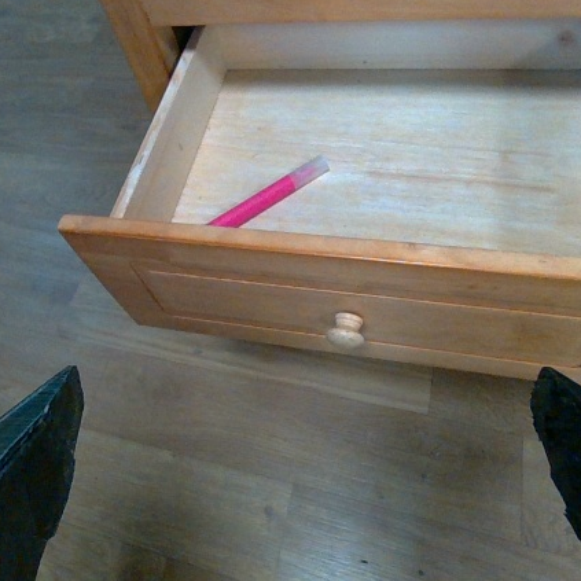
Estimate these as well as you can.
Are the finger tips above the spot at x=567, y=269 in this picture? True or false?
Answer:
False.
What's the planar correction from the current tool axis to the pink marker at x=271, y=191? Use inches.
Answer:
It's 0.3 in right and 4.3 in down.
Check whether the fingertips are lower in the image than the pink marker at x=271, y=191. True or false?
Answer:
True.
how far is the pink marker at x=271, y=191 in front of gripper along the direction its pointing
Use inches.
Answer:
Around 13.5 in forward.
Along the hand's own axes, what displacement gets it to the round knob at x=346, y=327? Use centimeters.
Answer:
Shift 5.3 cm right, 14.7 cm down and 21.0 cm forward.
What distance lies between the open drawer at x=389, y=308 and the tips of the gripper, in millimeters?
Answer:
Around 243 mm, I'd say.
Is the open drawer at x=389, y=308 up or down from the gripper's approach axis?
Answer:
Go down.
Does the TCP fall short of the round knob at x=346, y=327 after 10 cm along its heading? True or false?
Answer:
True
